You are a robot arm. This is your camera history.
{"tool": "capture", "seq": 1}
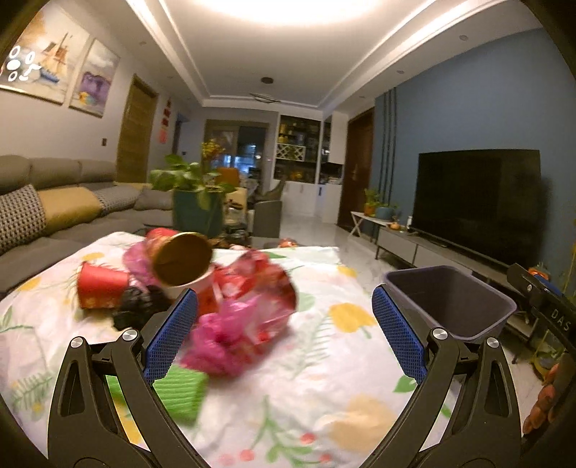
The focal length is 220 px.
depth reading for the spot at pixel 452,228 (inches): 59.4
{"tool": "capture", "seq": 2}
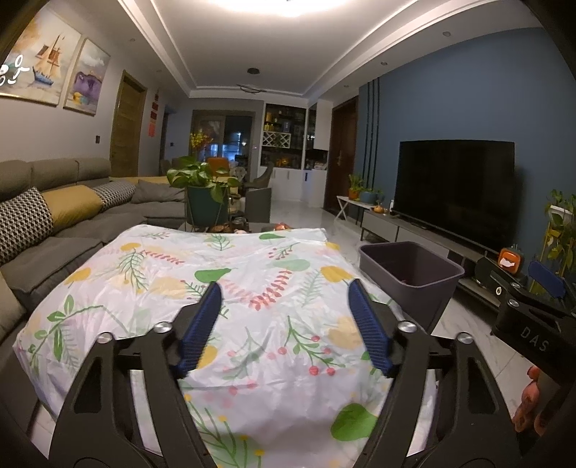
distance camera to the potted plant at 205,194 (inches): 28.9
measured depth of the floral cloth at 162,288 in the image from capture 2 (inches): 13.7
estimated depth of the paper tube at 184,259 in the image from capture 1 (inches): 9.2
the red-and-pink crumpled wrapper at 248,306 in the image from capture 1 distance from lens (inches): 8.4
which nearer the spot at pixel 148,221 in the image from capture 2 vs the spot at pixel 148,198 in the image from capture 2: spot at pixel 148,221 in the image from capture 2
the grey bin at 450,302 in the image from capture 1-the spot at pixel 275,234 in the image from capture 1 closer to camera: grey bin at 450,302 in the image from capture 1
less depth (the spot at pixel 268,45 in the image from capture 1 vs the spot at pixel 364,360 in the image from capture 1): spot at pixel 364,360 in the image from capture 1
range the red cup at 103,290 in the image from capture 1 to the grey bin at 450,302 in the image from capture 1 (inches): 25.4
